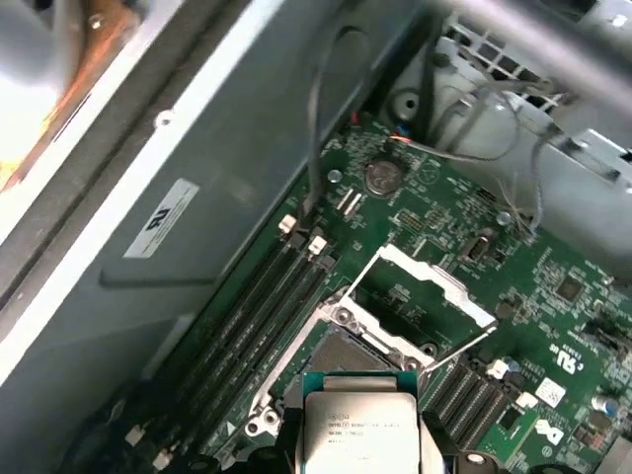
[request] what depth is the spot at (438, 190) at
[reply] 0.230 metres
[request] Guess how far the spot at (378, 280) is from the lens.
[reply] 0.227 metres
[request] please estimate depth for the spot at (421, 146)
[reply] 0.212 metres
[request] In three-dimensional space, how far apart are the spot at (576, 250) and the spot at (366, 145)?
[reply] 0.135 metres
